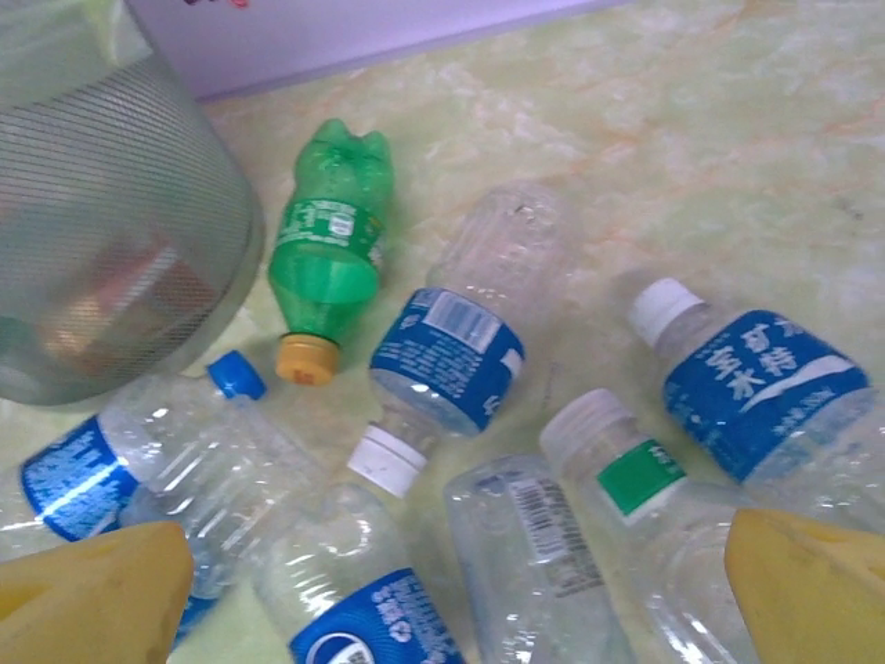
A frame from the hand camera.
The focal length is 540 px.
After mirroring the image top-to-bottom, which would appear higher, the barcode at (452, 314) or the white-capped bottle at (668, 522)? Answer: the white-capped bottle
To shift a digital zoom from framing the white-capped bottle at (668, 522) to framing the barcode, which horizontal direction must the view pan in the image, left or right? Answer: left
If you're looking at the green bottle at (324, 277) in the image and want to look at the white-capped bottle at (668, 522) next, which way do you shift your gaze, right or left? Answer: right
If you crop this photo from the bottom edge upward, is the barcode the last of the two to be cut away, compared with the white-capped bottle at (668, 522)? Answer: yes
Keeping the green bottle at (324, 277) visible while masking the blue-labelled bottle at (69, 491), from which side of the image should a card slide in: right or left? Answer: left
Taking x as the pixel column, increasing rightward, which object would argmax over x return: the blue-labelled bottle at (69, 491) or the barcode? Answer: the barcode
